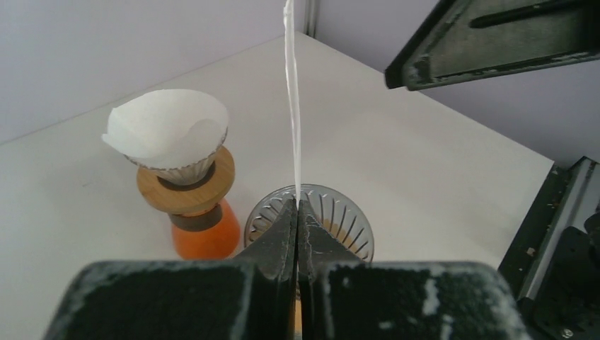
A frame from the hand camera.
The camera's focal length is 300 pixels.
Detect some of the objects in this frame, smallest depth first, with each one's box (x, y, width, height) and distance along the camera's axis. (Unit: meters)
round wooden collar: [137, 147, 98, 68], 0.299 m
orange coffee carafe: [137, 146, 104, 113], 0.345 m

